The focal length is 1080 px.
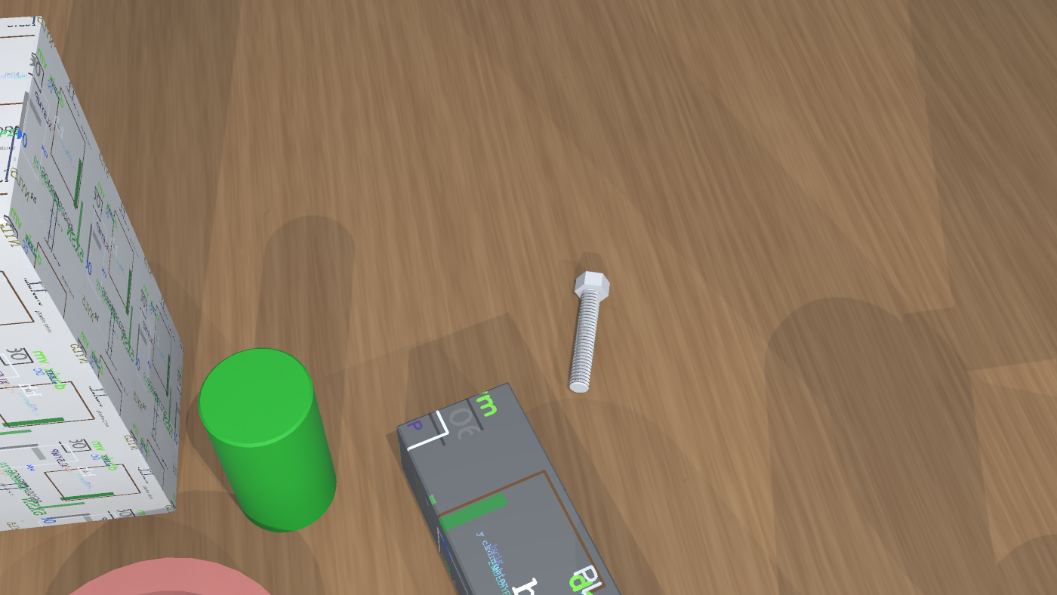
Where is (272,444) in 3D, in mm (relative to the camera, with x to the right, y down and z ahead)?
(-81, 47, 343)

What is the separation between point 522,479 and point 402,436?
4.6cm

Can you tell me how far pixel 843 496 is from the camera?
0.416 meters

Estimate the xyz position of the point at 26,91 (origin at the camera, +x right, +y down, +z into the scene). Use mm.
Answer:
(-131, -54, 282)

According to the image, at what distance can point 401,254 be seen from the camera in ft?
1.553

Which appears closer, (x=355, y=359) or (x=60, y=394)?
(x=60, y=394)

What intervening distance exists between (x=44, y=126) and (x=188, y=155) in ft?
0.693

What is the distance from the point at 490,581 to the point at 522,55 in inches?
11.32

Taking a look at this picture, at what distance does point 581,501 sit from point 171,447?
0.155 metres

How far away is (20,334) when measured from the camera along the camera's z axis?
0.297 m

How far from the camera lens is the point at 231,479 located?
1.221 ft

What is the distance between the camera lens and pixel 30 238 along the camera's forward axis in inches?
10.77

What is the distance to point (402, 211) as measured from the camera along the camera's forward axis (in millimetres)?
487

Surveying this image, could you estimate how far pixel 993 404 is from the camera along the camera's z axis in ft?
1.450

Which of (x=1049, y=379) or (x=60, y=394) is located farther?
(x=1049, y=379)

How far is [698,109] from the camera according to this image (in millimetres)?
530

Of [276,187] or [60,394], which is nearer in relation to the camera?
[60,394]
